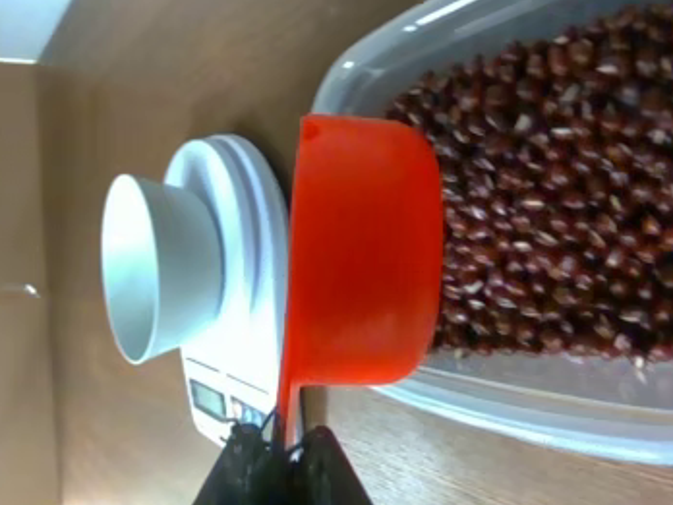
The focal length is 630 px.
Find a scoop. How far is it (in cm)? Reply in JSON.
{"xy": [366, 190], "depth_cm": 10.4}
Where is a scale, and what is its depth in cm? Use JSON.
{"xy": [219, 169], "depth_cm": 38.8}
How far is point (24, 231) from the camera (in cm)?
113.0
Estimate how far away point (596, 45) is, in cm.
16.3
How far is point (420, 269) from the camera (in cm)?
10.4
